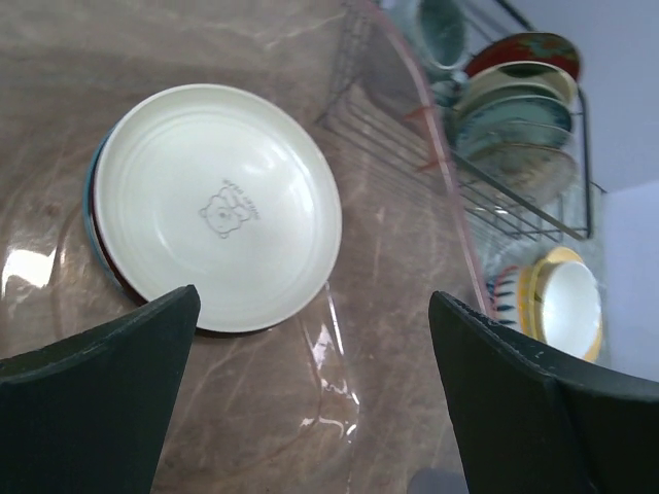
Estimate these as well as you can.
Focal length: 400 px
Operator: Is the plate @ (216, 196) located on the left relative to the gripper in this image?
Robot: Yes.
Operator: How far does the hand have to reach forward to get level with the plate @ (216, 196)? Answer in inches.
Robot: 6.4 inches.
